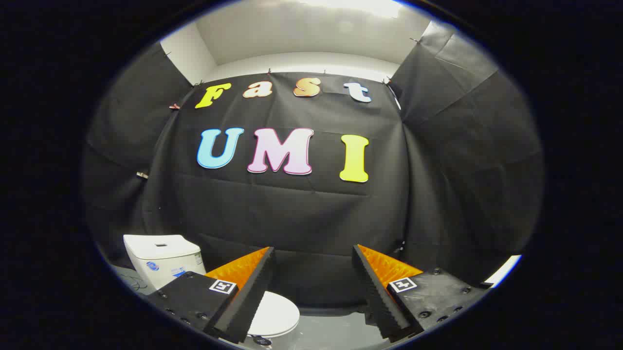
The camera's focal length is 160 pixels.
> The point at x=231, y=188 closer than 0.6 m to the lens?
no
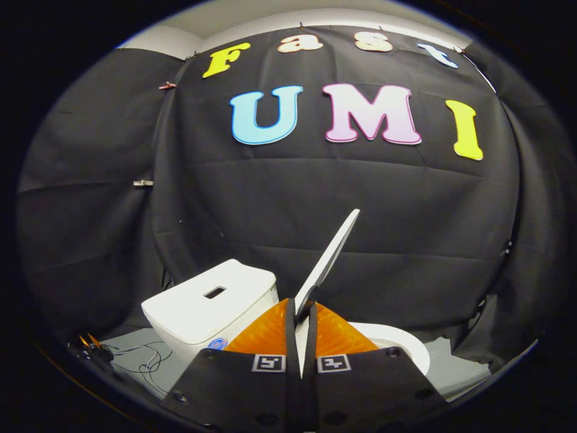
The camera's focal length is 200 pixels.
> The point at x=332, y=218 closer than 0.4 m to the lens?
no
